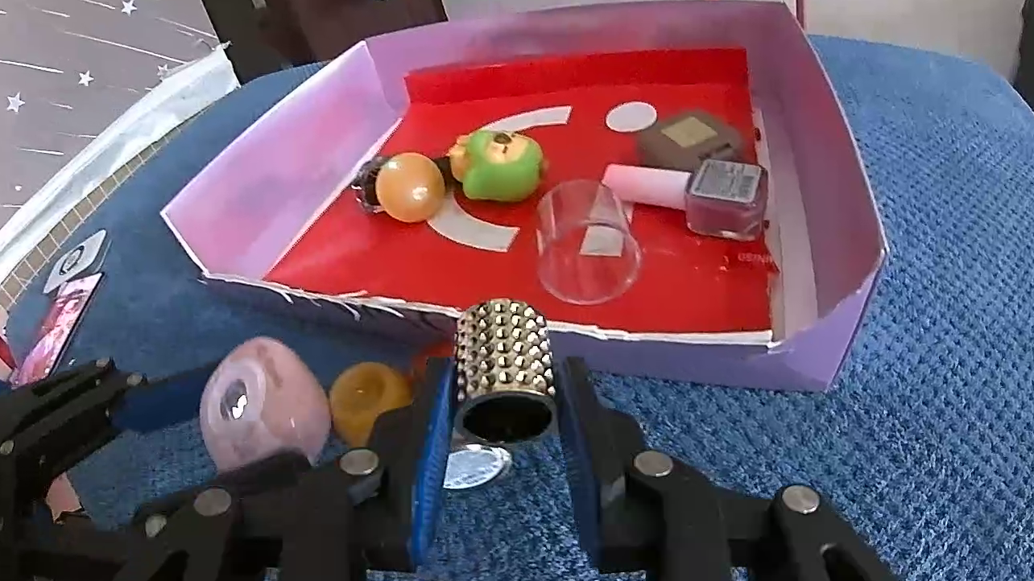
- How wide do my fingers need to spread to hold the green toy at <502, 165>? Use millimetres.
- ~50 mm
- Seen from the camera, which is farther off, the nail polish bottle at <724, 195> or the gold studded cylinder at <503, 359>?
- The nail polish bottle
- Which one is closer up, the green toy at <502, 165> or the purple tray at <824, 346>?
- The purple tray
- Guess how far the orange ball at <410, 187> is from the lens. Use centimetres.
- ~26.1 cm
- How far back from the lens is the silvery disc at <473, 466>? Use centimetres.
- ~14.4 cm
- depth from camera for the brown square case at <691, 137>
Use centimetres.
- ~23.5 cm
